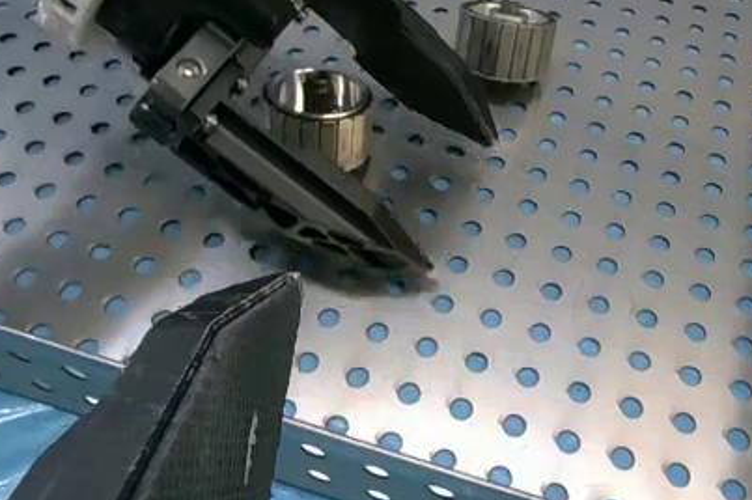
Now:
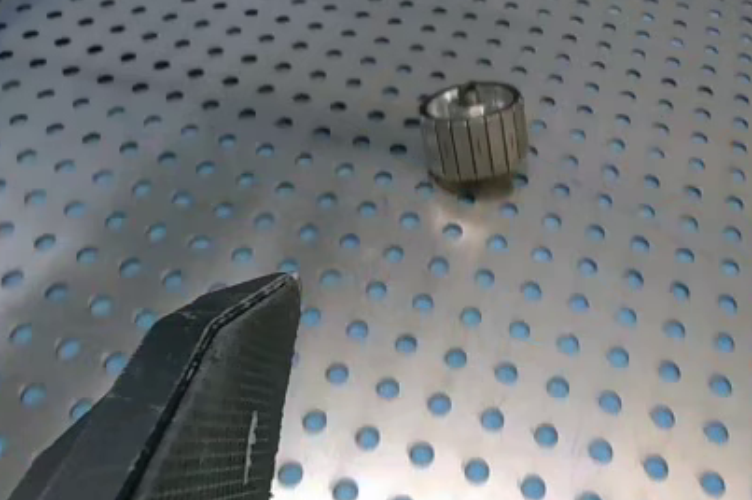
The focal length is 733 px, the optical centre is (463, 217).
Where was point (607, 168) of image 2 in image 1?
[606, 76]
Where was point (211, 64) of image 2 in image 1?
out of view
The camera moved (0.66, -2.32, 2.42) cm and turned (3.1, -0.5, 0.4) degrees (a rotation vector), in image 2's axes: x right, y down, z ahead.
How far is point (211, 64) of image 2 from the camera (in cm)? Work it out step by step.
In image 1: out of view, so can't triangulate
Depth by eye ≈ 29.2 cm
